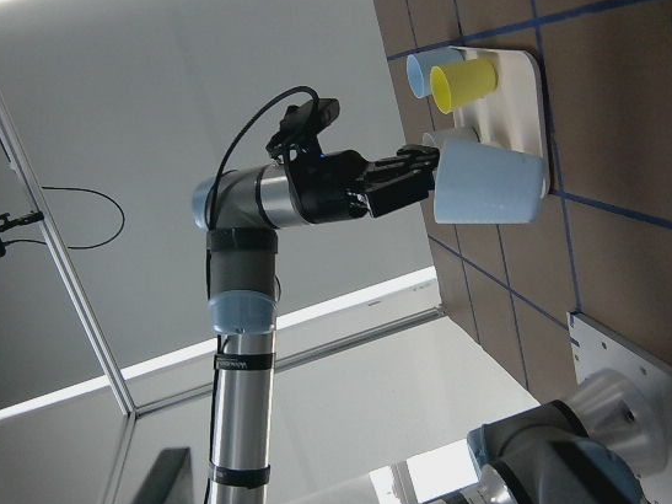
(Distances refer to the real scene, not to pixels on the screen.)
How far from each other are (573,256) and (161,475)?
2.713 feet

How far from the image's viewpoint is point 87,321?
61.33 inches

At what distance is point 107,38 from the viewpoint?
1.918 m

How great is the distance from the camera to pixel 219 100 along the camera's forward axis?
2.032 meters

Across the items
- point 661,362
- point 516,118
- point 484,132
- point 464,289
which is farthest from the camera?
point 464,289

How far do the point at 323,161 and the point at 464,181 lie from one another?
15.3 centimetres

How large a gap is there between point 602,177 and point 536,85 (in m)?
0.161

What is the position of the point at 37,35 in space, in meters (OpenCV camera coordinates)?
(-1.003, -0.729, 1.888)

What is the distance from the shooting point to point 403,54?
127.3 centimetres

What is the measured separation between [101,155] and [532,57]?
66.19 inches

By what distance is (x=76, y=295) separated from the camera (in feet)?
5.036

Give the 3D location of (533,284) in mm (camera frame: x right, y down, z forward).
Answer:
(351, 58, 1023)

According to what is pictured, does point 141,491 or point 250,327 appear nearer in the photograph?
point 141,491

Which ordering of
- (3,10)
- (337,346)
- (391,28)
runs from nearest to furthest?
(391,28) < (337,346) < (3,10)

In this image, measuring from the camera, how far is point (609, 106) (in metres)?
0.663

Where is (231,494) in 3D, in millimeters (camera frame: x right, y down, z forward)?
(-119, 277, 647)

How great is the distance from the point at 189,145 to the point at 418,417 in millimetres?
1457

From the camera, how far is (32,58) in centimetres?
191.0

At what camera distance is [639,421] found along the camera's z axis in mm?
752

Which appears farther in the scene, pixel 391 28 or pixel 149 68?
pixel 149 68

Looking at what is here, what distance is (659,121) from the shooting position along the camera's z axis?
0.595 metres

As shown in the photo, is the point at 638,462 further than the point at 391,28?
No

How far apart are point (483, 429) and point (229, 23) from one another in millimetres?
1656
